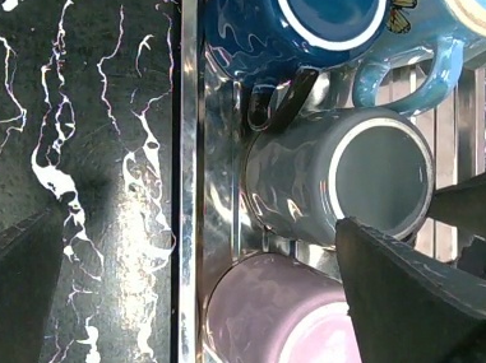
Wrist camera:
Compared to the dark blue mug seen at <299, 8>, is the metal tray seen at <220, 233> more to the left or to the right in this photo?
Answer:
left
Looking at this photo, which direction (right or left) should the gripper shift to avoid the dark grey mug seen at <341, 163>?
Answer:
left
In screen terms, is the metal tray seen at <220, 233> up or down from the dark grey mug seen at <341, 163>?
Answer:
down
